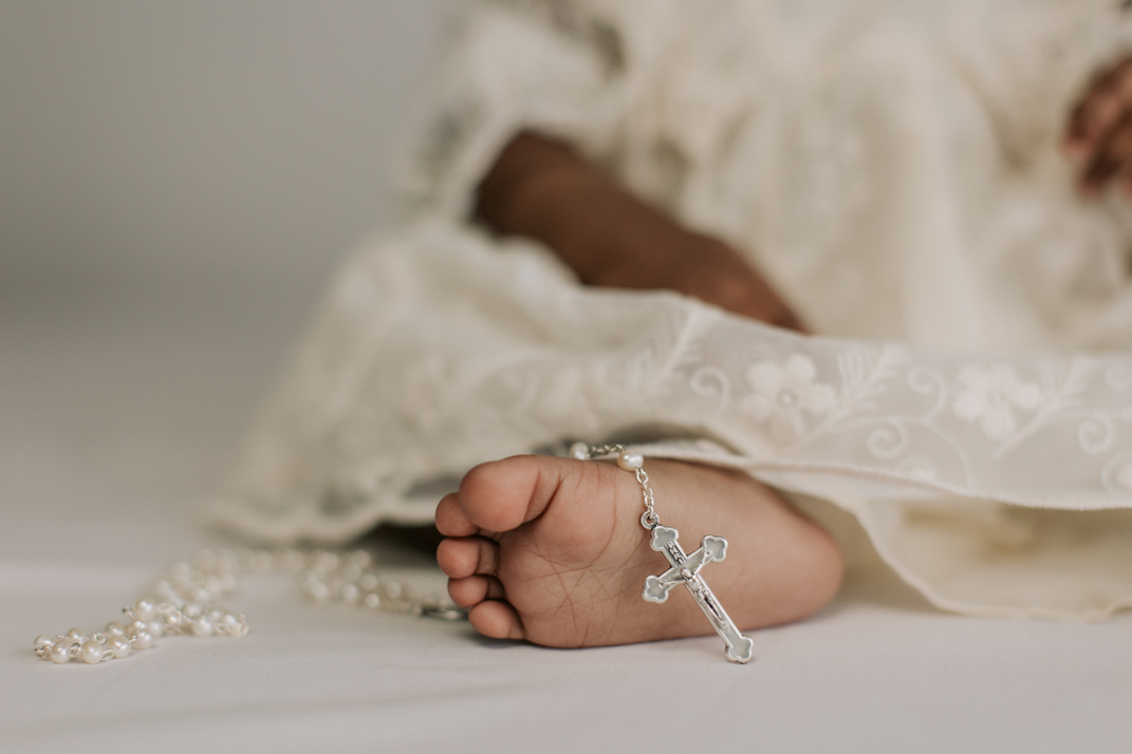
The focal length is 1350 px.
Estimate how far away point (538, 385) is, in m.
0.354
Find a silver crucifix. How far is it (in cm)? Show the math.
Location: (697, 586)
Edge pixels: (655, 527), (748, 661)
Size in the image = sqrt((748 - 655)^2 + (661 - 527)^2) = 163 px
Real size ≈ 3.6 cm
Distance from the camera = focal length * real size / size in the image = 1350 * 3.6 / 163 = 29.8 cm
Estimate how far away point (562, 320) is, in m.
0.379
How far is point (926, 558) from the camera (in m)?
0.349
